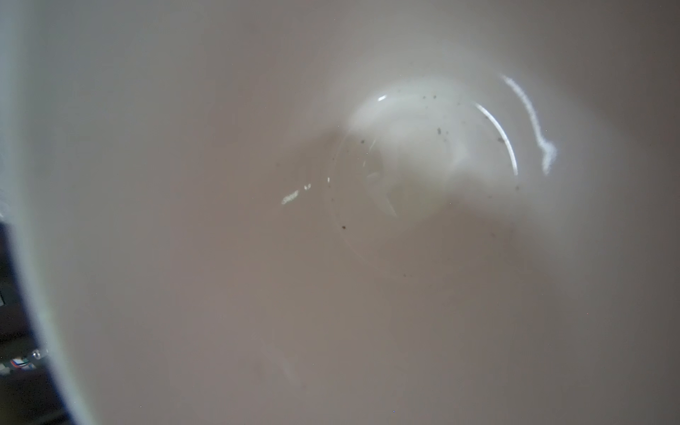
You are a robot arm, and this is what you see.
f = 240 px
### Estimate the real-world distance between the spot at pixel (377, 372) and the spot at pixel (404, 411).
1.1 cm

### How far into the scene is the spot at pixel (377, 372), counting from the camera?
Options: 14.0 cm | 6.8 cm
6.8 cm

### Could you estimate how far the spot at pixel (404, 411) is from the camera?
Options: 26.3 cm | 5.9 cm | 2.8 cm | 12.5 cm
5.9 cm

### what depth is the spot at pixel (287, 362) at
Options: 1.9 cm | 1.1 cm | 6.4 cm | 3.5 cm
6.4 cm

